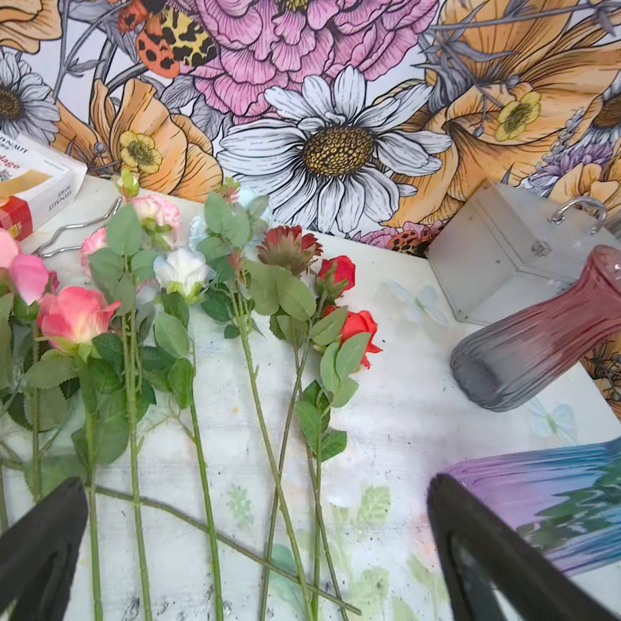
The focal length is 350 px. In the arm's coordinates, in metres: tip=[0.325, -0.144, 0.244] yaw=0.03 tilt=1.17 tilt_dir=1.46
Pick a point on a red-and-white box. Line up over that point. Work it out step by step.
Red-and-white box: at (5, 179)
Going straight down, the gripper lands at: (165, 566)
Gap right in the picture ≈ -0.232 m
Gap up in the picture ≈ 0.321 m
Picture right, in the arm's axes = (cos(yaw), sin(yaw)) = (cos(0.03), sin(0.03)) = (1.000, 0.030)
Picture up, in the arm's axes = (-sin(yaw), cos(yaw)) = (-0.030, 1.000)
Move = gap right × picture right + gap up × picture up = -0.232 × (1.000, 0.030) + 0.321 × (-0.030, 1.000) = (-0.242, 0.314) m
New position = tip + move = (0.325, -0.144) + (-0.242, 0.314) = (0.083, 0.170) m
Distance to move = √((-0.242)² + 0.314²) = 0.396 m
Already lined up (within 0.02 m)? 0.396 ≥ 0.02, so no
